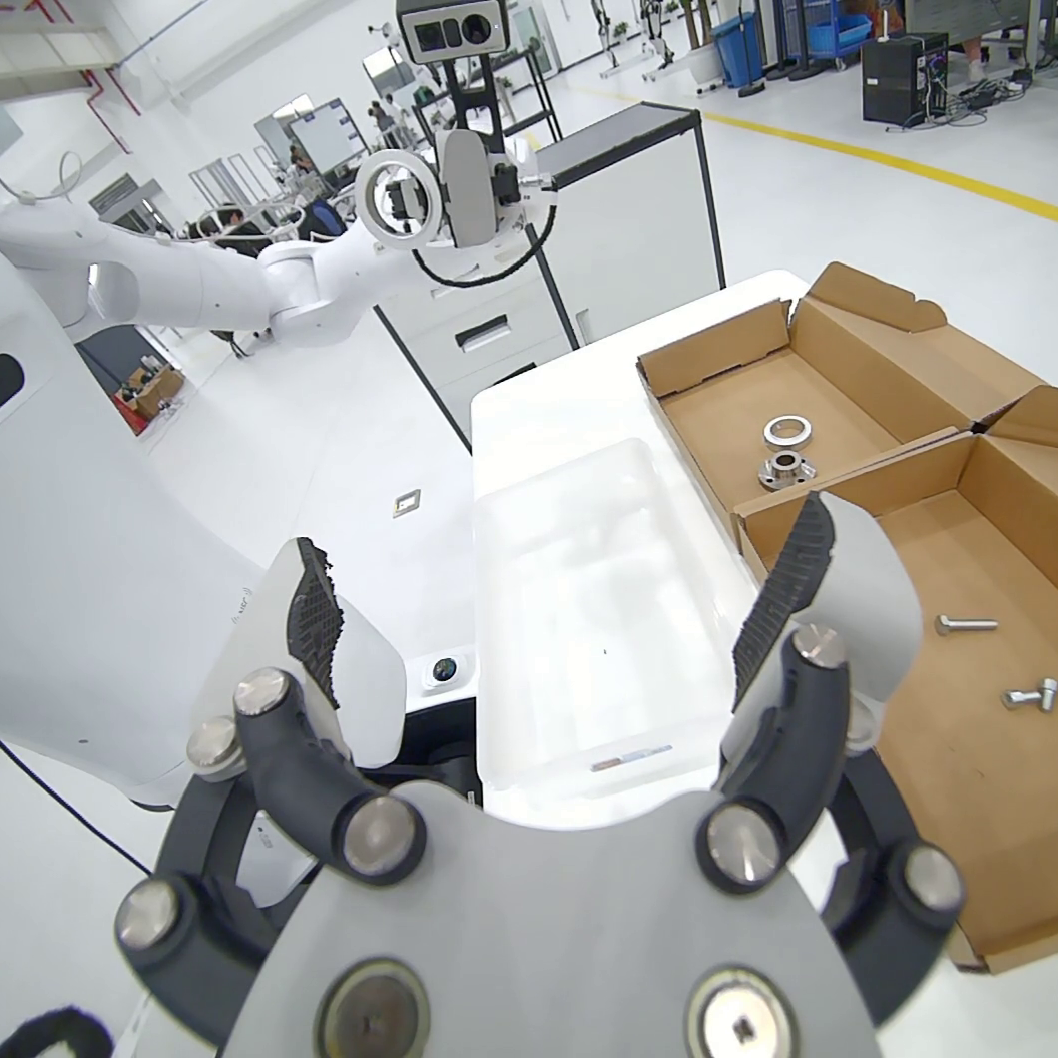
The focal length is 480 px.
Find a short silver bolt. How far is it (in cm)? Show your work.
Location: (945, 626)
Endpoints: (935, 625), (998, 625)
Size in the image = 998 − 935 = 63 px
True size ≈ 4.6 cm
Depth = focal length × true size / size in the image = 480 × 4.6 / 63 = 35.0 cm
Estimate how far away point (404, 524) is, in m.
1.975
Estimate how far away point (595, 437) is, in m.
0.687
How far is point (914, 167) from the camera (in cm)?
237.9
